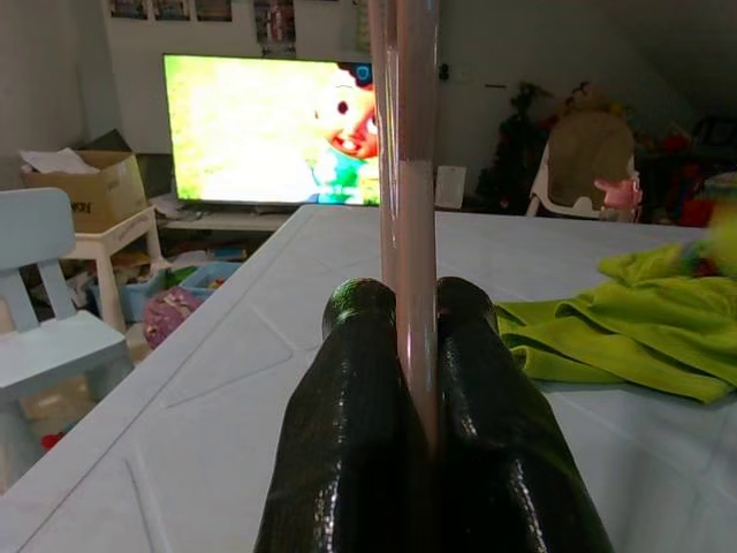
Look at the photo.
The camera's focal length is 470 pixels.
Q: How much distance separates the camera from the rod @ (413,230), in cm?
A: 7.7 cm.
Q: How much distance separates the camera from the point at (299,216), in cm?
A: 70.8 cm.
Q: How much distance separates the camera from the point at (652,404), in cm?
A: 28.5 cm.
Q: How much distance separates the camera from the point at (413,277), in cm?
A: 7.6 cm.
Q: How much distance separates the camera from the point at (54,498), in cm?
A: 20.1 cm.
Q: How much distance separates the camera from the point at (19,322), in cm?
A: 116.6 cm.
